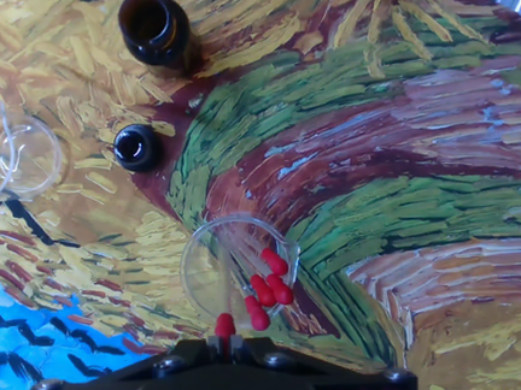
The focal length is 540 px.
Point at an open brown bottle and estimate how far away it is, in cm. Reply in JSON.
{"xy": [153, 28], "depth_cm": 42.0}
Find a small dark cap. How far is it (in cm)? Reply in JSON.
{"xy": [136, 147], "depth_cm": 49.5}
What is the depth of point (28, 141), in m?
0.520
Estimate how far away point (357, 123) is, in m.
0.498
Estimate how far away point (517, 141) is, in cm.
48.8
